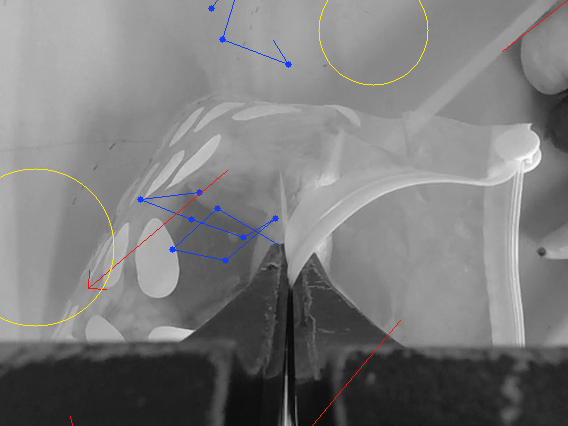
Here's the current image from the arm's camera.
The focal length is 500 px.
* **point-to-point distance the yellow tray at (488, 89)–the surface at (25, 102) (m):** 0.37
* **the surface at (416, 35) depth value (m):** 0.43
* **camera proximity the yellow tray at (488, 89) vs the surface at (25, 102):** surface at (25, 102)
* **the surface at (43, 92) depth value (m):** 0.35
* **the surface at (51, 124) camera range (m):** 0.35
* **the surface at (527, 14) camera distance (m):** 0.40
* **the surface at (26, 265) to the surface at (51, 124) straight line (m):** 0.10
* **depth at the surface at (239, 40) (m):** 0.39
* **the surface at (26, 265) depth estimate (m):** 0.33
